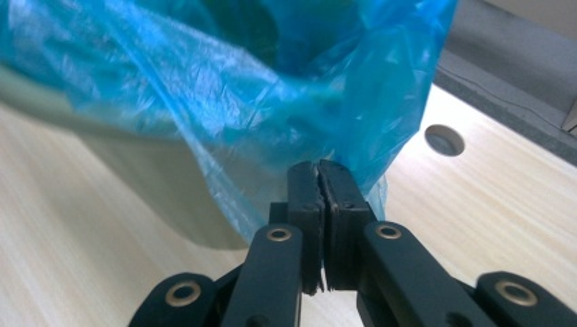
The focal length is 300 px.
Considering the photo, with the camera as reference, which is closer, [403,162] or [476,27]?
[403,162]

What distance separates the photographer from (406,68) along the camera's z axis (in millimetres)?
99

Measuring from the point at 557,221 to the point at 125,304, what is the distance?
0.43m

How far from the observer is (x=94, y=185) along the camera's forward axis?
292 millimetres

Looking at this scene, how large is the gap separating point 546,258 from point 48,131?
0.54 metres

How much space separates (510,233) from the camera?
0.30 meters

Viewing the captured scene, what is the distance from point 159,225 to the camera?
0.903ft

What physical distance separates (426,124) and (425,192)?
0.337ft

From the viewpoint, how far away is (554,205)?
0.32 metres

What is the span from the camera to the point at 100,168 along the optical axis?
30.3cm

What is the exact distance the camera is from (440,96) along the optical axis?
40.9 centimetres

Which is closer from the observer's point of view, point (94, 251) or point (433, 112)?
point (94, 251)

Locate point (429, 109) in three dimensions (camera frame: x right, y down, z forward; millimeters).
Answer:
(188, -72, 392)

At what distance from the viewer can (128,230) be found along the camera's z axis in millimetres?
270

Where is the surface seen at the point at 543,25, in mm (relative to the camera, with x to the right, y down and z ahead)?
(1026, -555, 1182)

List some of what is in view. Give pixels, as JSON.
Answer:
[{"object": "bin wall", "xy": [138, 164]}, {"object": "bag", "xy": [206, 82]}]

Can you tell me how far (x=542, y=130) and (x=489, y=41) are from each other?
25.46 inches

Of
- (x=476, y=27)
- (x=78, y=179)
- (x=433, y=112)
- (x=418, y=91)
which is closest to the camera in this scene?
(x=418, y=91)
